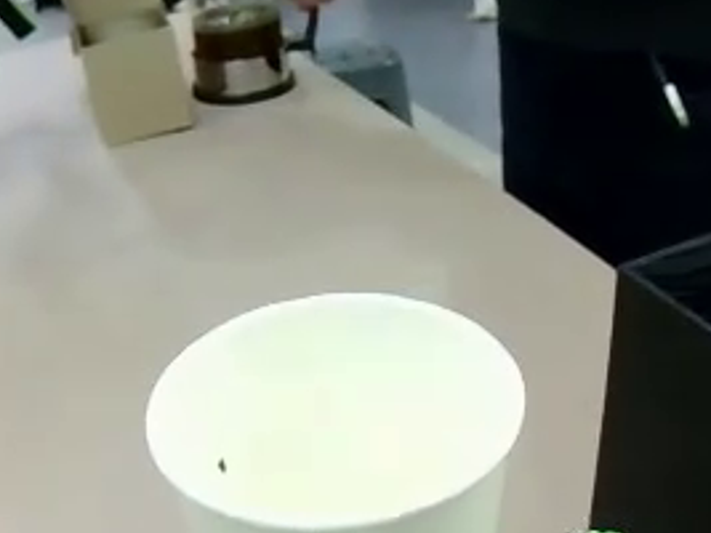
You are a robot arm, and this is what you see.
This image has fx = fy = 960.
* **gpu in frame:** NO
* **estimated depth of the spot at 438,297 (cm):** 57.0
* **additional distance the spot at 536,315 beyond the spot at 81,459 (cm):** 8.2
